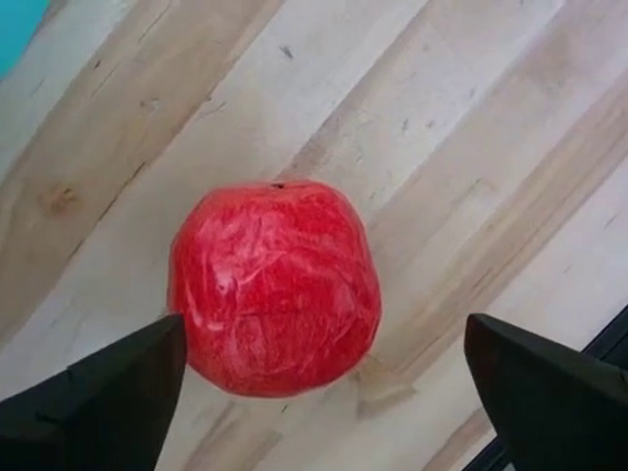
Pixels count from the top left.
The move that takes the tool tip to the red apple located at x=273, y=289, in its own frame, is 1.4 cm left, 0.0 cm up and 2.4 cm forward.
